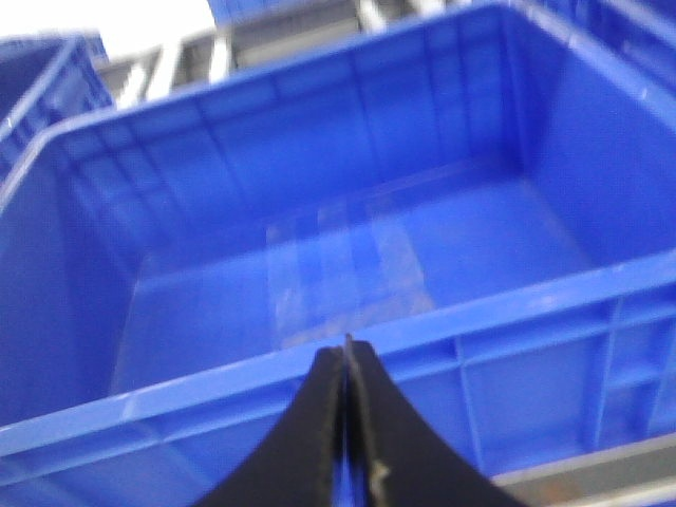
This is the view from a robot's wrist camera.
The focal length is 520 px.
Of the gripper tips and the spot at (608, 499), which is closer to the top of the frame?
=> the gripper tips
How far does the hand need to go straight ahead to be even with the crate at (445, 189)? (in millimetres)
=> 371
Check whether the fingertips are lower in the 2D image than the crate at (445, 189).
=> yes
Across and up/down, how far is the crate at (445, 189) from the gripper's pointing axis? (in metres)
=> 0.101 right and 0.053 down
